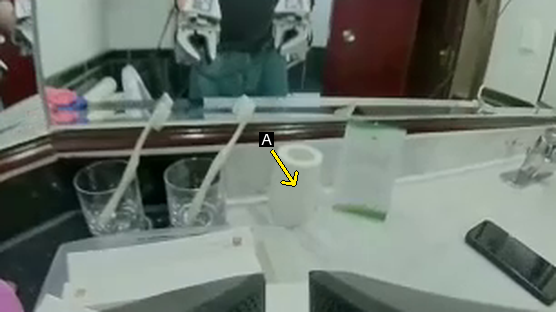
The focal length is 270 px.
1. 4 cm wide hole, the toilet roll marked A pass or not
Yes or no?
No.
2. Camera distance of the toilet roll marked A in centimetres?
About 37 cm.
